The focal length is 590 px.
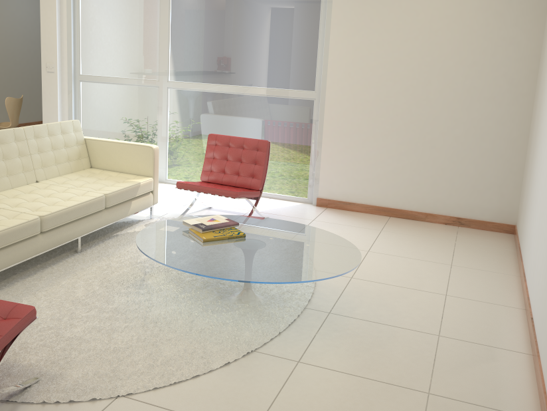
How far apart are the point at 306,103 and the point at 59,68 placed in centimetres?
329

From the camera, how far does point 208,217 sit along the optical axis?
4332 millimetres

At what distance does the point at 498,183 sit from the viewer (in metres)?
5.99

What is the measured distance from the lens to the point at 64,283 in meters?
4.13

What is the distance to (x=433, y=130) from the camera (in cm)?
607

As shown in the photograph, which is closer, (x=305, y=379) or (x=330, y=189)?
(x=305, y=379)

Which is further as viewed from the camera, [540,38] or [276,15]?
[276,15]

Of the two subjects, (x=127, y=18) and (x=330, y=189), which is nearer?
(x=330, y=189)

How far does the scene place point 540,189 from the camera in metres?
4.29

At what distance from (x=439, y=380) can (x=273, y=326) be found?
1.02 meters

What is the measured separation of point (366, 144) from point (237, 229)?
2.62m

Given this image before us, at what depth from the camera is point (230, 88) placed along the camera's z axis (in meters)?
6.77

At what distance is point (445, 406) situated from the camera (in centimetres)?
301

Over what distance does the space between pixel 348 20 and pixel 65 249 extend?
3.64 meters

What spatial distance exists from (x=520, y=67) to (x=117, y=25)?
461 centimetres

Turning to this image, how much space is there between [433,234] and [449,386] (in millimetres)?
2844

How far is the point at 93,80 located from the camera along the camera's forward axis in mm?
7366

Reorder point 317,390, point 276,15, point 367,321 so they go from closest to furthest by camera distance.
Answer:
point 317,390 → point 367,321 → point 276,15

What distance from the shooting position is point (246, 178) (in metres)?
5.87

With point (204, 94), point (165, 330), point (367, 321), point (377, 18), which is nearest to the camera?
point (165, 330)

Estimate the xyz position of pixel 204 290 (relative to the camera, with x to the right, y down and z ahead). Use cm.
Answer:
(-49, 60, 416)

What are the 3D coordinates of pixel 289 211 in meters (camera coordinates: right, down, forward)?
(0.17, 0.07, 6.37)

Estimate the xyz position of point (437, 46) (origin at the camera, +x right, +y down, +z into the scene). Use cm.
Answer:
(164, -160, 588)
